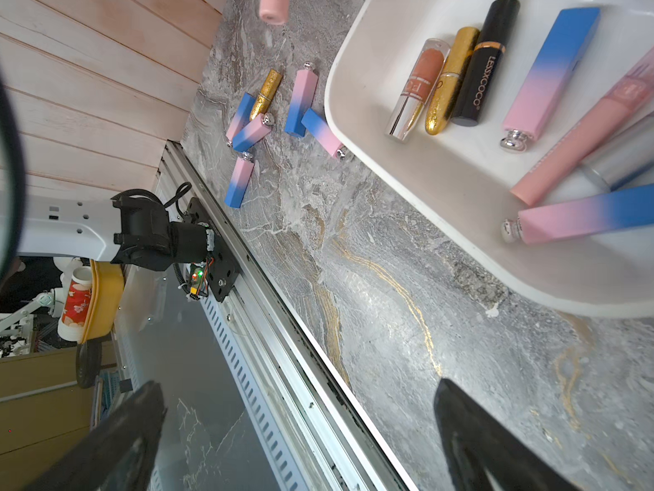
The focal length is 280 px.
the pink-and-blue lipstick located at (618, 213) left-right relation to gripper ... right
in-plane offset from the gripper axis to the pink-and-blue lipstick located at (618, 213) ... 6.7 in to the right; 1.2 in up
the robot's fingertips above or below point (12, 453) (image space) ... above
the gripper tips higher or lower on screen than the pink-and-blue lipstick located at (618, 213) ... lower
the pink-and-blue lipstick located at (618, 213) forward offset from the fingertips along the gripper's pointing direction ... 3.2 in
